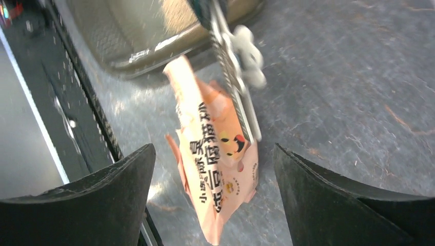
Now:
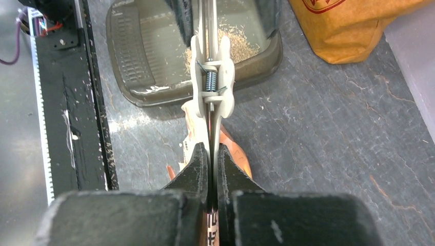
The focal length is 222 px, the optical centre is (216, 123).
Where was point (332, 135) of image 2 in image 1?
[338, 69]
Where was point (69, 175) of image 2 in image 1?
[77, 161]
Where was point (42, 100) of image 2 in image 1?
[30, 94]
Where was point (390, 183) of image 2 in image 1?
[409, 110]
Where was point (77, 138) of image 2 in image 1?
[75, 124]
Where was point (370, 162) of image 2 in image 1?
[384, 91]
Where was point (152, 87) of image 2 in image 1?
[131, 56]
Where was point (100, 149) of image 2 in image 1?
[100, 131]
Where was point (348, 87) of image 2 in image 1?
[352, 10]
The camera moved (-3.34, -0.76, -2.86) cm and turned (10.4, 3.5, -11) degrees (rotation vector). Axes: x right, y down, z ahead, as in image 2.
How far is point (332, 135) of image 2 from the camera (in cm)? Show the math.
Same point in image 1: (338, 69)
Lens distortion: small
Corrected for the turn = (338, 69) rotated by (-10.4, -3.5, 11) degrees = (323, 133)
Disparity in x = 323 - 332 = -9 px, too small to triangulate
Depth ~ 49.7 cm
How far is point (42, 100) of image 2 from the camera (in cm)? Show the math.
Same point in image 1: (30, 94)
Lens distortion: small
Corrected for the turn = (30, 94) rotated by (-10.4, -3.5, 11) degrees = (16, 96)
Disparity in x = 16 - 42 = -26 px
Pixels from centre = 16 - 216 = -200 px
Depth = (focal length * move right - pixels from centre * move ahead) / disparity = (222 * (-3.34) - (-200) * (-2.86)) / (-26) = (-741.48 - 572) / (-26) = -1313.48 / (-26) = 50.5 cm
